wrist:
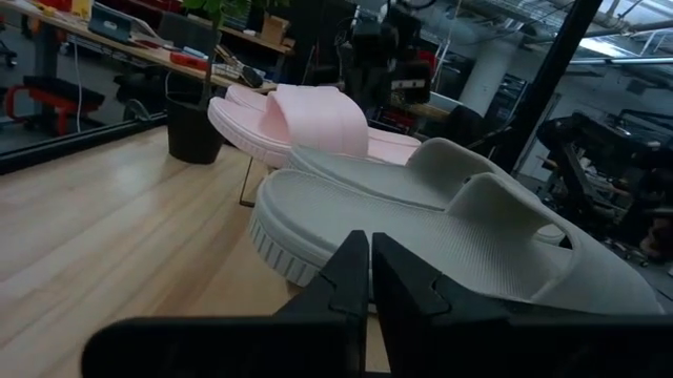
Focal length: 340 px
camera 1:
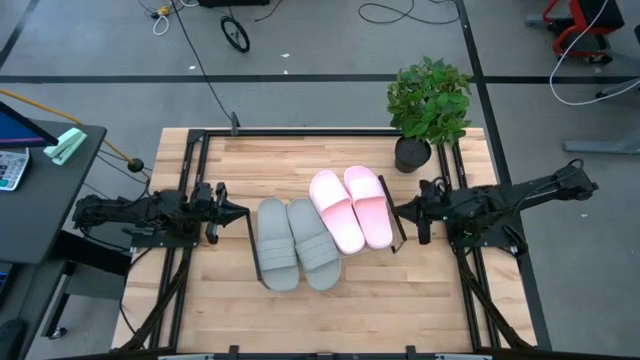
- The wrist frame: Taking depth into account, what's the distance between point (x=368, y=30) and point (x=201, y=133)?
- 32.0 cm
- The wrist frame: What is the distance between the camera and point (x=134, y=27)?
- 200.8 cm
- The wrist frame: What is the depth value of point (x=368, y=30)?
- 50.9 cm
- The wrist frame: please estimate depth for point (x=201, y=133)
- 57.8 cm
